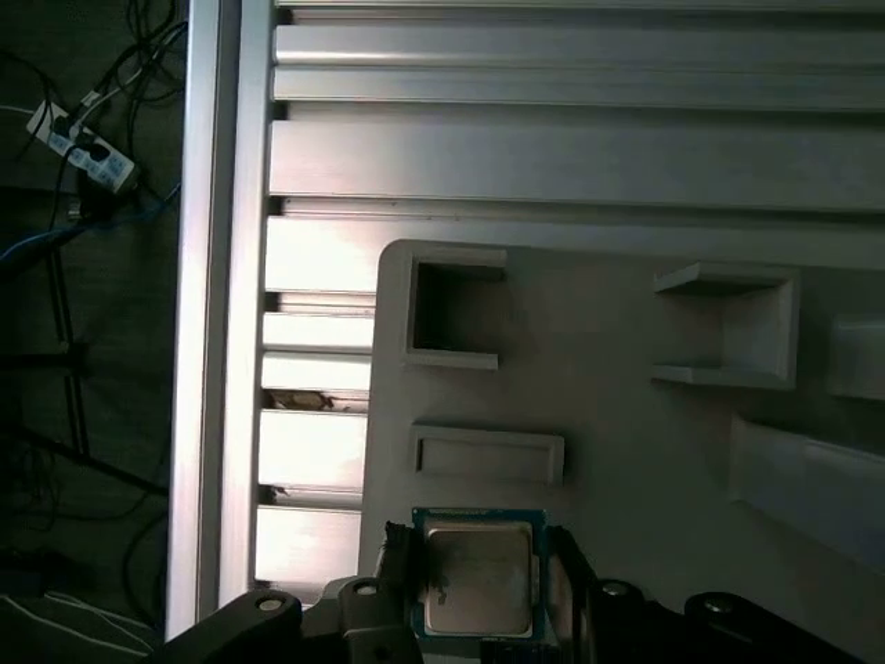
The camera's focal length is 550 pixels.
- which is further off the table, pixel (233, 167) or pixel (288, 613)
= pixel (288, 613)
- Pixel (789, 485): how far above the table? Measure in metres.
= 0.041
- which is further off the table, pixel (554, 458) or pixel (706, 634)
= pixel (706, 634)
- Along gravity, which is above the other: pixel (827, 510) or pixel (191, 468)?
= pixel (827, 510)
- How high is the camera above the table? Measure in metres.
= 0.222
